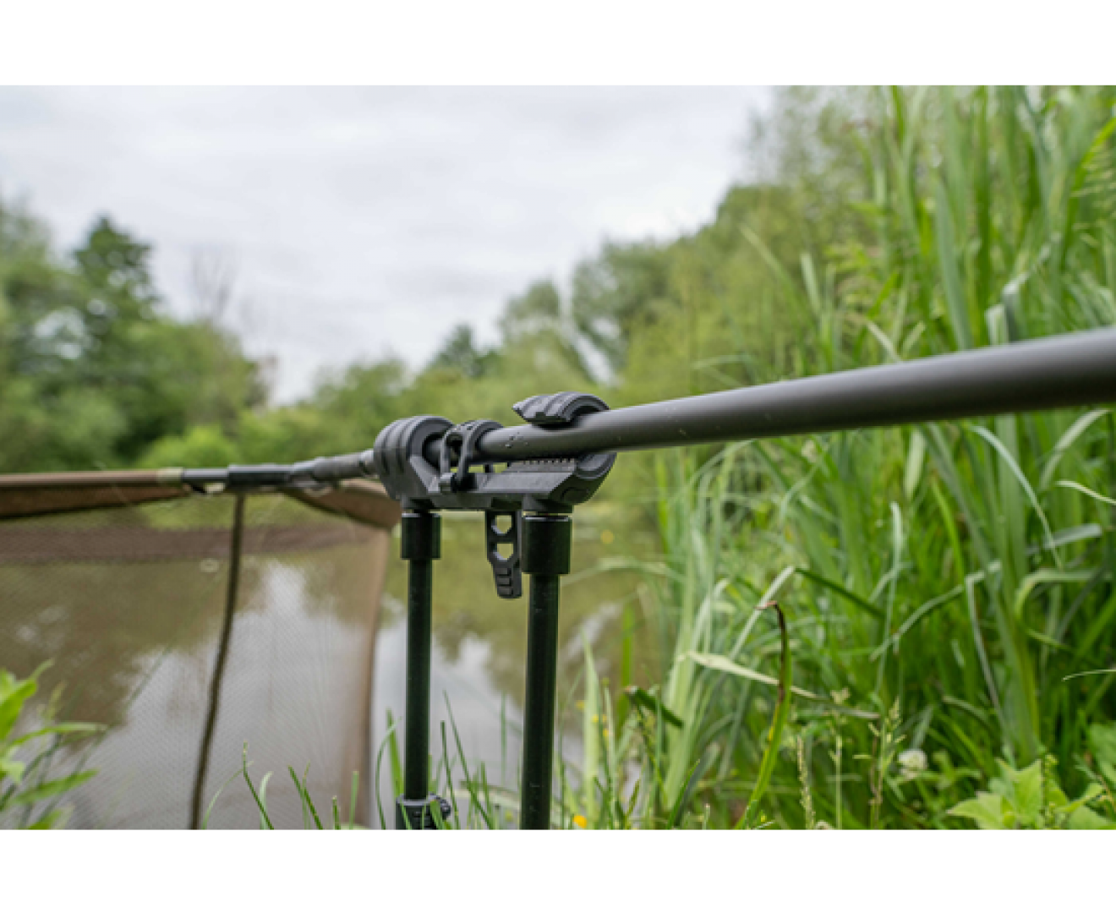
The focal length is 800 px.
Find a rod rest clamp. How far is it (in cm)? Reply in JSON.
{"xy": [490, 484], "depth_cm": 45.9}
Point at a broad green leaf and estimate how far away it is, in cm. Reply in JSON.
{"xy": [779, 713], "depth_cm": 58.7}
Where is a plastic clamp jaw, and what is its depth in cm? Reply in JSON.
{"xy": [558, 407], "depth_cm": 40.0}
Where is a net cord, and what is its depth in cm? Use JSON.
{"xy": [220, 662], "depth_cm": 96.6}
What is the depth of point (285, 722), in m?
0.995
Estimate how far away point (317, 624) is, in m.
1.061
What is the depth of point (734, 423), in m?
0.335
